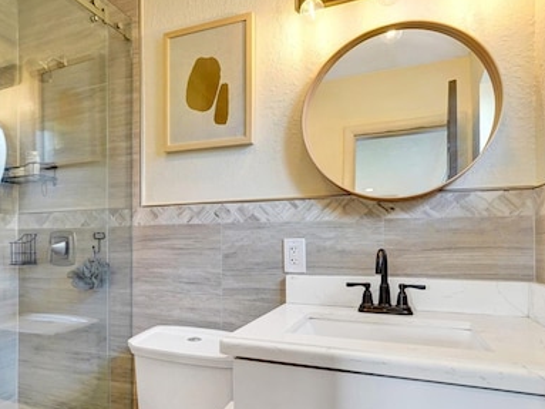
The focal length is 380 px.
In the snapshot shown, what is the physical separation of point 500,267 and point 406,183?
14.5 inches

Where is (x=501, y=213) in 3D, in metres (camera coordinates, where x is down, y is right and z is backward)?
(0.03, 0.68, -1.25)

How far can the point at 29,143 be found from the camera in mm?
1461

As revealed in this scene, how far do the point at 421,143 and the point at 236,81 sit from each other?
2.31 feet

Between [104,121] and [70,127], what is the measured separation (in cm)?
15

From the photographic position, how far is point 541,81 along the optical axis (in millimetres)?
1220

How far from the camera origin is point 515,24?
50.2 inches

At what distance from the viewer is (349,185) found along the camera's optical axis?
1.33 metres

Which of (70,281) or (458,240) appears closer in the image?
(458,240)

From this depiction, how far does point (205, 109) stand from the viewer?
1531 millimetres

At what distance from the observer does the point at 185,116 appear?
156cm

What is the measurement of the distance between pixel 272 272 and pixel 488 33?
102 centimetres

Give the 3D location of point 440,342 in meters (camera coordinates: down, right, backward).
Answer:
(0.39, 0.46, -1.10)

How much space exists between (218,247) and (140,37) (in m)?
1.00

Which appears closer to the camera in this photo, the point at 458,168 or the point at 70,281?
the point at 458,168

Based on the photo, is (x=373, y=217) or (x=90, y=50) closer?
(x=373, y=217)

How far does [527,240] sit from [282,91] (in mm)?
913

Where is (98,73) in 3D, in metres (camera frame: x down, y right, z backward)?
(-0.58, -0.78, -1.65)

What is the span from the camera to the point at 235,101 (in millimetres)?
1493

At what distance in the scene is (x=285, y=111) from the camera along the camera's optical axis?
4.74 ft

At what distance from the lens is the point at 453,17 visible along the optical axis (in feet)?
4.34
